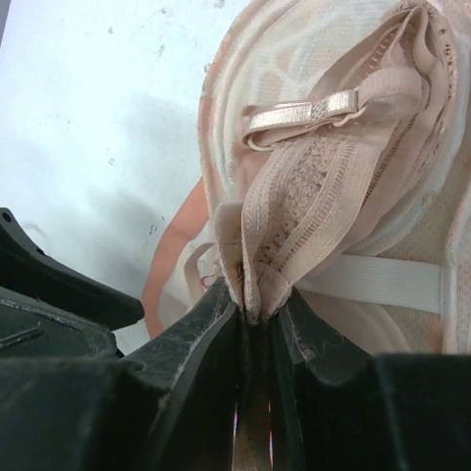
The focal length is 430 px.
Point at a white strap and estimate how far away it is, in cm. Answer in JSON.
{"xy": [376, 280], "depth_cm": 21.0}
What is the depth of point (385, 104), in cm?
12.4
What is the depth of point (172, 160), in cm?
33.0
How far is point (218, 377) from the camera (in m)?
0.078
